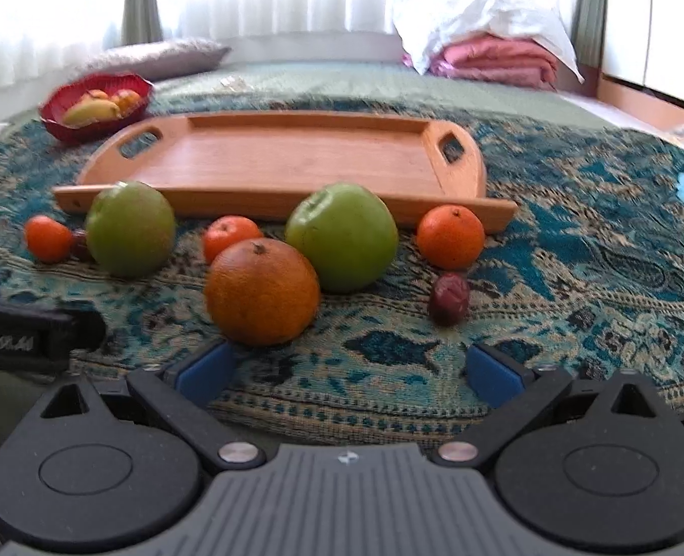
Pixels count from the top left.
Give a pixel on a large orange, and its distance along the optical axis in cm. Format: JSON
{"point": [262, 291], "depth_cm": 15.3}

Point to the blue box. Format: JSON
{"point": null}

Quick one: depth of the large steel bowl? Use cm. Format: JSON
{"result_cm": null}

